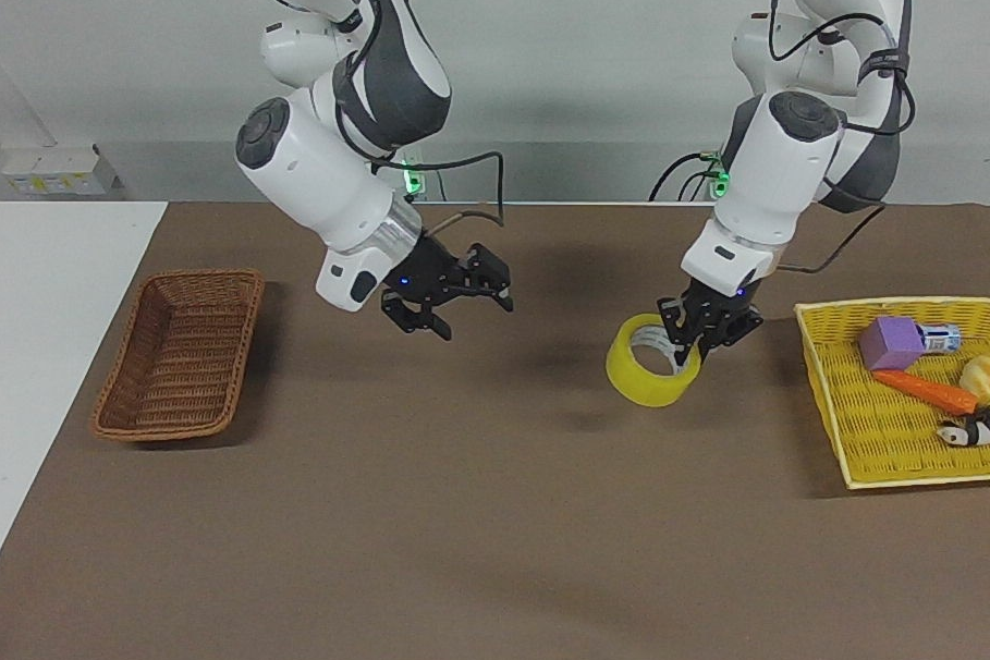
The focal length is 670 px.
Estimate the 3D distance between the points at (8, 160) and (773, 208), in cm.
216.6
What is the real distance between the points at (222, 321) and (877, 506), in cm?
101.1
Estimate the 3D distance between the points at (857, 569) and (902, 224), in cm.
66.0
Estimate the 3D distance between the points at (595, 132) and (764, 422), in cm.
116.2
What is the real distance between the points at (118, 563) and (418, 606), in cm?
38.9
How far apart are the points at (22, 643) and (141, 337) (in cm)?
41.8
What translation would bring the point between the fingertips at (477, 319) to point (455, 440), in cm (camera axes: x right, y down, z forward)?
-4.5, 17.2, 12.1
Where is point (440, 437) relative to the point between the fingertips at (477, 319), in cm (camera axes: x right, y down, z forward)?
-6.8, 16.8, 12.6
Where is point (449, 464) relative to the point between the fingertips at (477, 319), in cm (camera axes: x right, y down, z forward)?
-5.1, 20.2, 9.8
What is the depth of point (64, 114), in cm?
179.7
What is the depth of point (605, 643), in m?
0.79
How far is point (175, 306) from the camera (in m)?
1.07
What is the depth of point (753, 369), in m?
1.04
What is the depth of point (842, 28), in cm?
77.1
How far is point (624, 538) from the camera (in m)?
0.88
